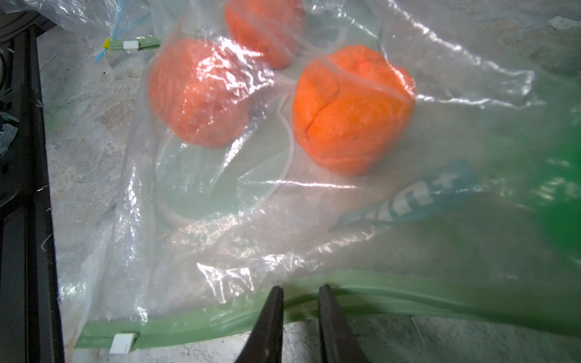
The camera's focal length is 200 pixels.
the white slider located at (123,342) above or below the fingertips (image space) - below
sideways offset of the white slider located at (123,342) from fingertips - left 0.099 meters
